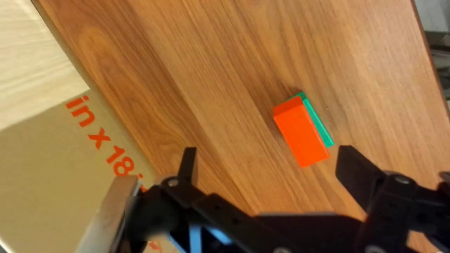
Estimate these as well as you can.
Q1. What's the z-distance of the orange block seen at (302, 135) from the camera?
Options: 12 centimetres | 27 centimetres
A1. 27 centimetres

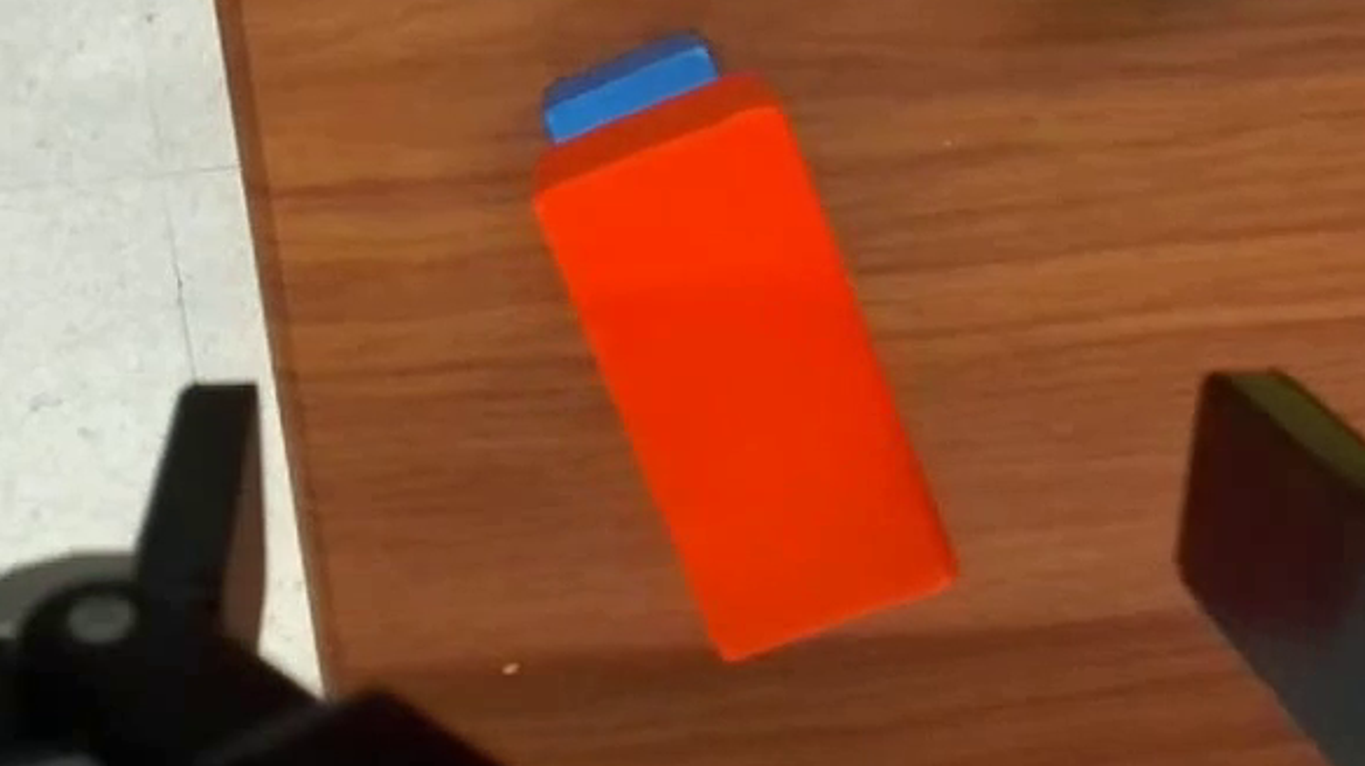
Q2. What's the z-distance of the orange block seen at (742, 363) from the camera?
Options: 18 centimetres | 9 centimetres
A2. 18 centimetres

